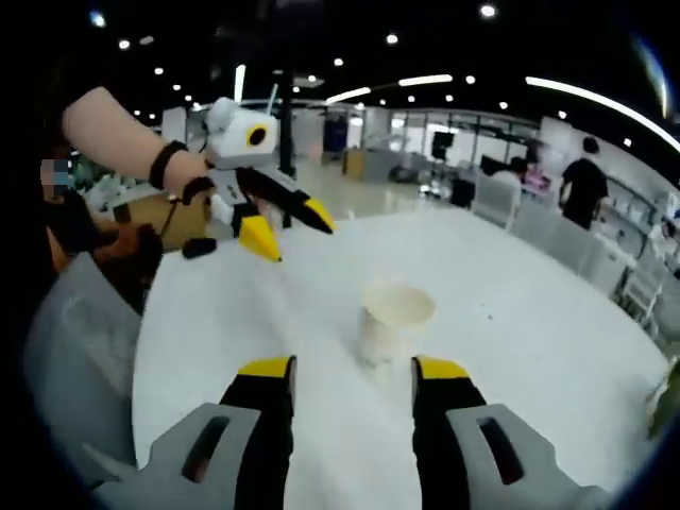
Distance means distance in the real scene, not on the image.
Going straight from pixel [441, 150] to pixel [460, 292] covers 15.4 ft.
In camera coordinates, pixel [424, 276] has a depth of 1.5 ft.
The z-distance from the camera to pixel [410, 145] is 17.4 ft.
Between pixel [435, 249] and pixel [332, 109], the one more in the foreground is pixel [435, 249].
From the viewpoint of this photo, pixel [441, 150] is 13.5 ft away.
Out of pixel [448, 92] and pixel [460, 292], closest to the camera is pixel [460, 292].
